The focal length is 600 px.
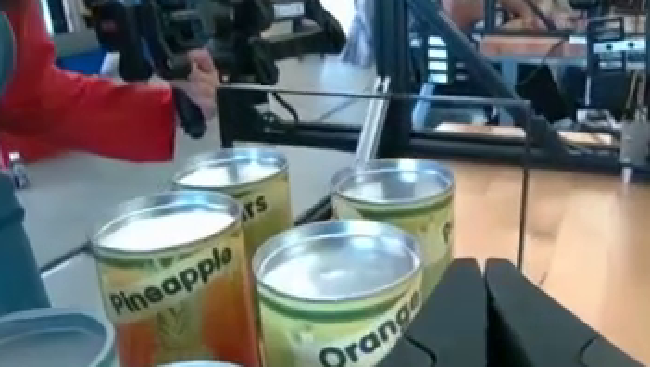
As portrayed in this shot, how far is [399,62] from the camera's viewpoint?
2.639 feet

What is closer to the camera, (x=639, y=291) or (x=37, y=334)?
(x=37, y=334)

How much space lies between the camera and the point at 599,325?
16.38 inches

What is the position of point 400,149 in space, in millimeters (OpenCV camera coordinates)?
(109, -48, 847)

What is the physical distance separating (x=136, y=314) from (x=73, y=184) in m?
3.43

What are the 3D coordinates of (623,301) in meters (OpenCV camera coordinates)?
(0.234, 0.093, 0.441)

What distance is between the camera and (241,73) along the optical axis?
914mm

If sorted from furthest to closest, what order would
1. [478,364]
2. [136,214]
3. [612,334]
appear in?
[612,334] > [136,214] > [478,364]

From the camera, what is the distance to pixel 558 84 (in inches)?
86.06

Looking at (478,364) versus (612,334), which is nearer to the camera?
(478,364)

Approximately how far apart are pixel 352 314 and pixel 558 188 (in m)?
0.53

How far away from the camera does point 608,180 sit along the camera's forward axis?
2.243 ft

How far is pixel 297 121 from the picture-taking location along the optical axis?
38.42 inches

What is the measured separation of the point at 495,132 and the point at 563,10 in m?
1.42

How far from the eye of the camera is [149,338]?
0.28m

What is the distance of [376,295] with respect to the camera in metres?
0.22

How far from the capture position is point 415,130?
870mm

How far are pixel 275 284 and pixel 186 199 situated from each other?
0.10 m

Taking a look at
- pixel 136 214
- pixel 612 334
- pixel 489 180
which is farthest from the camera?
pixel 489 180

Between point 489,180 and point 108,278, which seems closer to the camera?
point 108,278

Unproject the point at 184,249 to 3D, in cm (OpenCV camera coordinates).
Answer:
(-5.9, 2.8, 27.0)

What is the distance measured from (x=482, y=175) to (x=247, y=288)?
497 millimetres

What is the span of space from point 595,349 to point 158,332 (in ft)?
0.79
